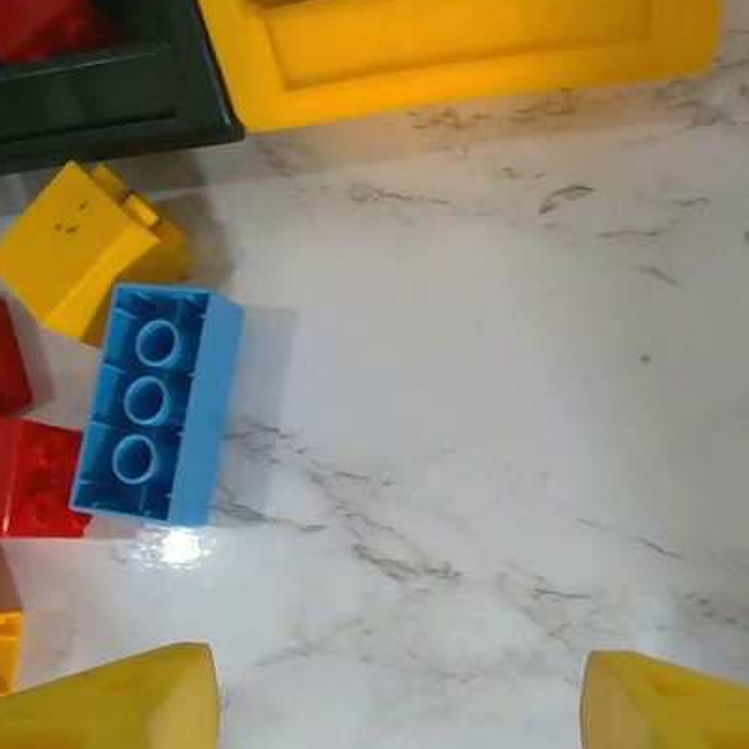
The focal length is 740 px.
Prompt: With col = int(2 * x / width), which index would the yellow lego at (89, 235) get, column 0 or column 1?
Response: column 0

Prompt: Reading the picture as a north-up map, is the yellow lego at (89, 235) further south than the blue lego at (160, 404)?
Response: no

